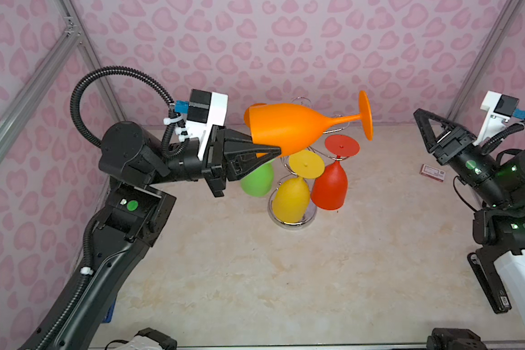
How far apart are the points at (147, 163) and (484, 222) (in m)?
0.496
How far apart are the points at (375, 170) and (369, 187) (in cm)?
7.5
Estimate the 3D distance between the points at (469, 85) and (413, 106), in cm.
18.0
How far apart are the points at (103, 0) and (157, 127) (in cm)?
45.9
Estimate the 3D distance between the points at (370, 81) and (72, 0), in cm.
90.7
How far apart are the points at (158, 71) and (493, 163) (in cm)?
94.3
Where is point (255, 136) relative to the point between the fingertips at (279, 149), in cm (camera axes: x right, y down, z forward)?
-3.4, -1.8, -1.7
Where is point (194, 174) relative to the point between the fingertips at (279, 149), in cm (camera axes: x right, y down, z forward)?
-11.9, 3.4, -0.8
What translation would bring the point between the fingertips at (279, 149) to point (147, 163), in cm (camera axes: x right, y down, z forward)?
-16.2, 1.8, -7.3
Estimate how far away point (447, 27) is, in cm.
98.0
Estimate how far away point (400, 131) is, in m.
1.219
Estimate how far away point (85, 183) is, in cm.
103.4
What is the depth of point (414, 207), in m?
1.013
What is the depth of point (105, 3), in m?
0.919
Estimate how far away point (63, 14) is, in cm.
89.8
